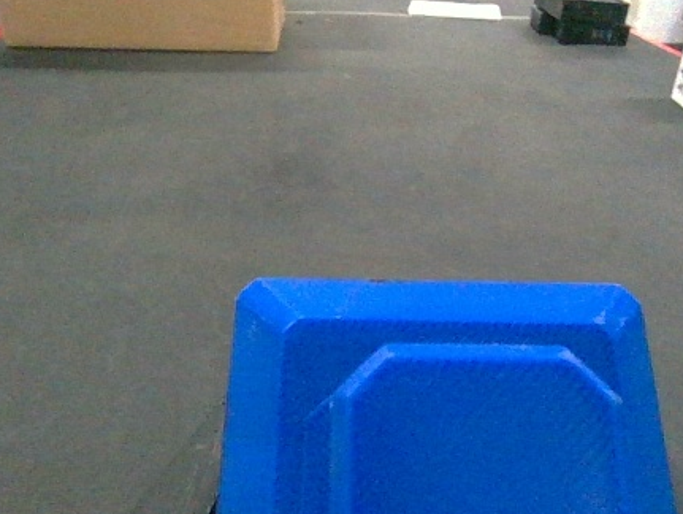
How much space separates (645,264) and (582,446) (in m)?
0.539

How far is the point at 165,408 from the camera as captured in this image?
0.397 m

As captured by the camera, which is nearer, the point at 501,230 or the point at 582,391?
the point at 582,391

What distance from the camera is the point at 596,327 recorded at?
0.227ft

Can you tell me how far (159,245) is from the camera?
0.561 metres

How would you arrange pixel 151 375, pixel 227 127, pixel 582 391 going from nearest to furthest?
pixel 582 391, pixel 151 375, pixel 227 127

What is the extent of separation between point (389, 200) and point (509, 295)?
575mm

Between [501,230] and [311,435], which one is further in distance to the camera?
[501,230]

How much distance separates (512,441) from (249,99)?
2.897 ft

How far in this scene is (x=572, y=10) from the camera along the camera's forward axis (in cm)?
119.9

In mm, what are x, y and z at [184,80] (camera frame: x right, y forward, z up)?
(-237, 974, 268)

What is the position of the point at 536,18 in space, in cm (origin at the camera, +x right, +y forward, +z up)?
(41.6, 134.7, 51.0)

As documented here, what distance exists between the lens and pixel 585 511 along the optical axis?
0.064 m

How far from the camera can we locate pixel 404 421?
6.3 cm

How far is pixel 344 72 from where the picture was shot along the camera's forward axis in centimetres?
103.4

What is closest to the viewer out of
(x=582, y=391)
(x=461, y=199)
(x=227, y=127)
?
(x=582, y=391)

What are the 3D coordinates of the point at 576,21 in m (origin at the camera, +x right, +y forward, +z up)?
(0.451, 1.211, 0.454)

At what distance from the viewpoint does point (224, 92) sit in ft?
3.039

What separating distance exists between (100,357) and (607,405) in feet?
1.376

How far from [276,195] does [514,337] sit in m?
0.587

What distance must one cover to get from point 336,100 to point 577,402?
2.870ft

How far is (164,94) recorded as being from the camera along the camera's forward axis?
0.913 m
